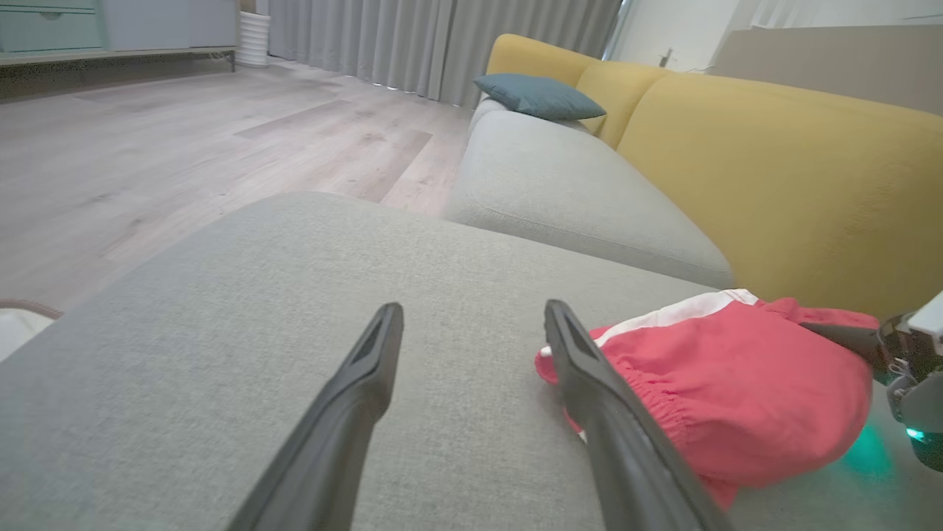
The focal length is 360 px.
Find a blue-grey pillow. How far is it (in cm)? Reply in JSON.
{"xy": [538, 96], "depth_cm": 157.2}
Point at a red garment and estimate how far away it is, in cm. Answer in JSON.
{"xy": [751, 389], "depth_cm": 20.6}
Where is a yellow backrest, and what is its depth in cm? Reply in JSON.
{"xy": [800, 170], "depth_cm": 64.3}
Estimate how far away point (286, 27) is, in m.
3.262
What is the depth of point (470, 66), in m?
3.359
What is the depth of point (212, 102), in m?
1.802
